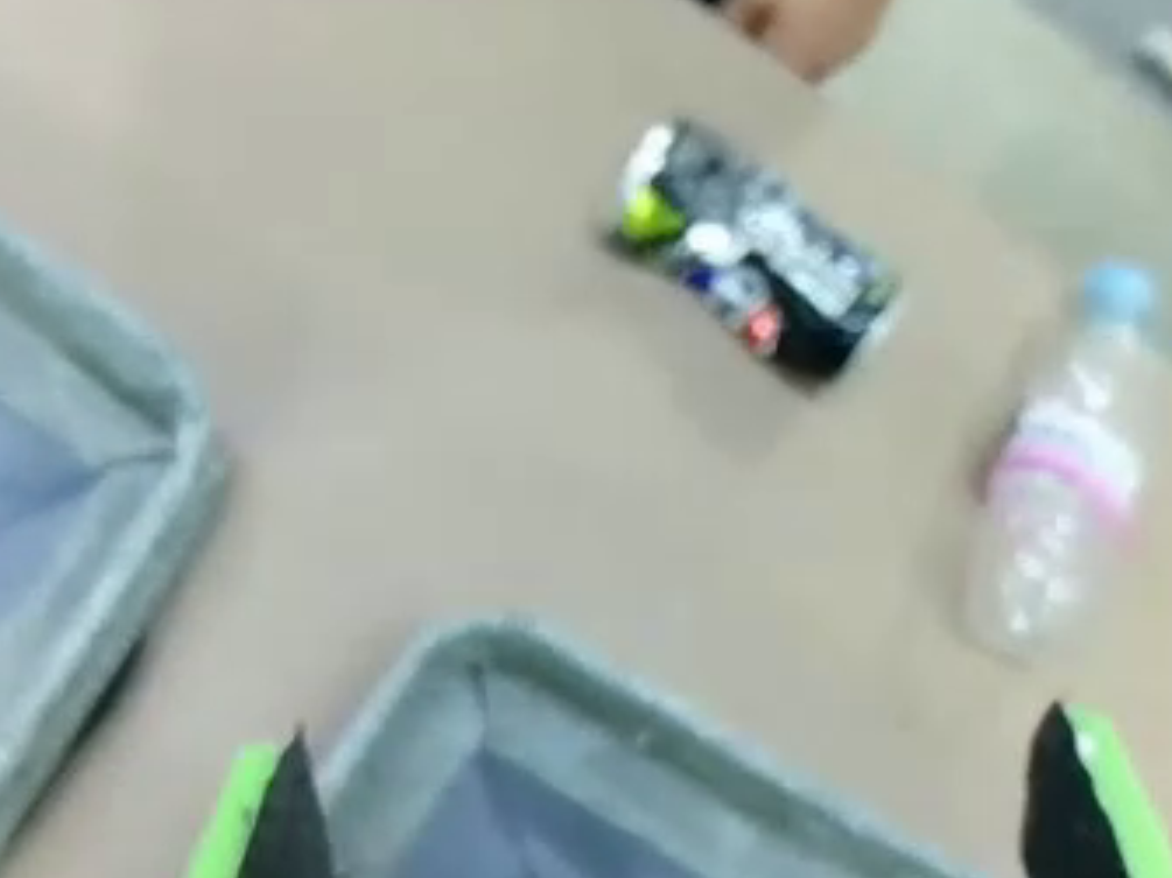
Based on the photo, the length of the dark can at pixel [757, 250] is estimated at 4.3 inches.
Measured across, the dark can at pixel [757, 250] comes to 2.2 inches.
The camera's distance to the dark can at pixel [757, 250] comes out to 18.3 inches.
